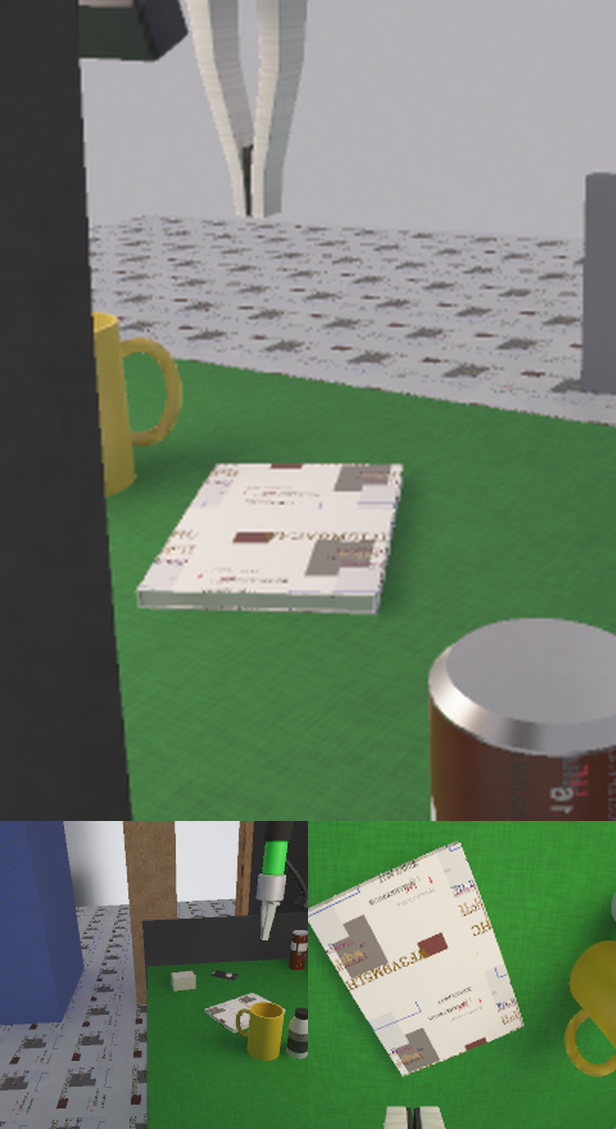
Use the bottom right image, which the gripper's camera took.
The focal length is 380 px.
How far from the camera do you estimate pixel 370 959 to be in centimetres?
28.3

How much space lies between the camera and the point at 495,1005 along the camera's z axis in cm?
33.3

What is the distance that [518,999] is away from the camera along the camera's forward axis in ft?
1.146

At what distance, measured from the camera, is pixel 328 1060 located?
1.101ft

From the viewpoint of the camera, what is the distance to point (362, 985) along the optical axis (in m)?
0.293
